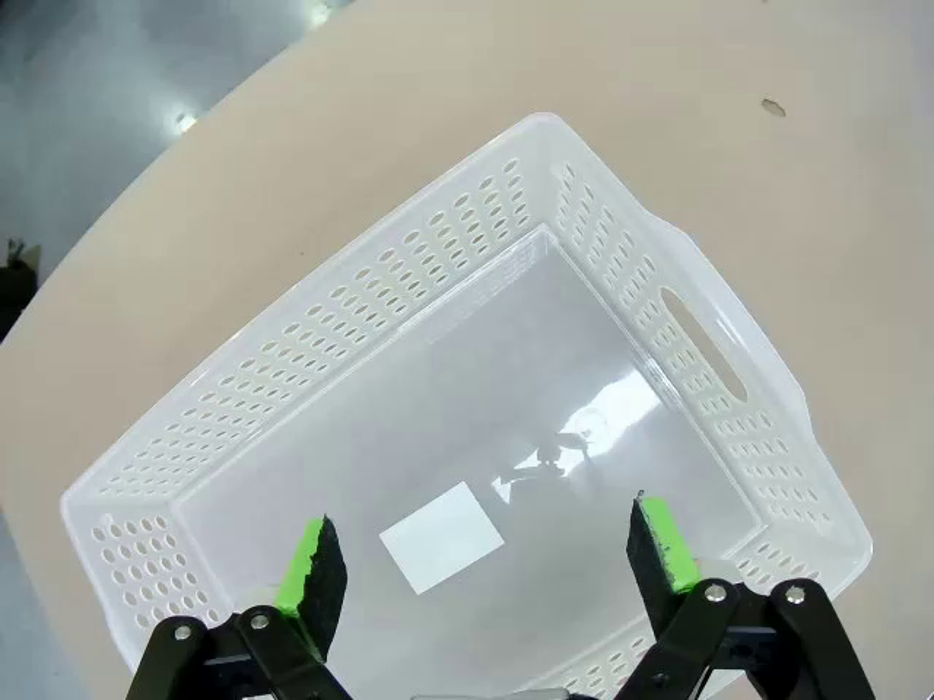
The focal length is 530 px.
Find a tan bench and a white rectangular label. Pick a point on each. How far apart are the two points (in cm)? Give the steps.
Tan bench: pixel (701, 88), depth ≈ 24.9 cm
White rectangular label: pixel (442, 538), depth ≈ 23.8 cm
Gap in the image plane ≈ 27.5 cm
Depth gap = 24.9 - 23.8 = 1.1 cm
Straight-line distance = √(gap in the image plane² + depth gap²) = √(27.5² + 1.1²) = 27.5 cm
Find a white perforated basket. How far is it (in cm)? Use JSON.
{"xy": [437, 247], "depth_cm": 21.0}
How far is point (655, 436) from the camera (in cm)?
23.0
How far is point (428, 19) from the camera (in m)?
0.28
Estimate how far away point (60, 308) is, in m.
0.29
